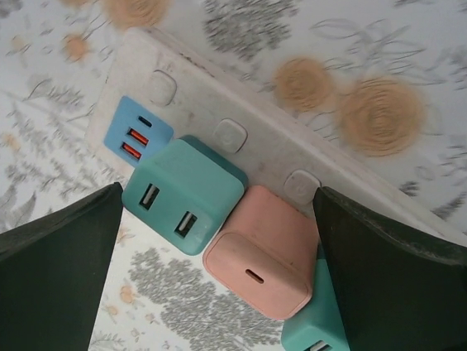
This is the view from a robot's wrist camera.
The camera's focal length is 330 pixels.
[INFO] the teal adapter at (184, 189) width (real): 39 mm.
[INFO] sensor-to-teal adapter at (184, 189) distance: 125 mm.
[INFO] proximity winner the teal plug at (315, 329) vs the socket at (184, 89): The teal plug.
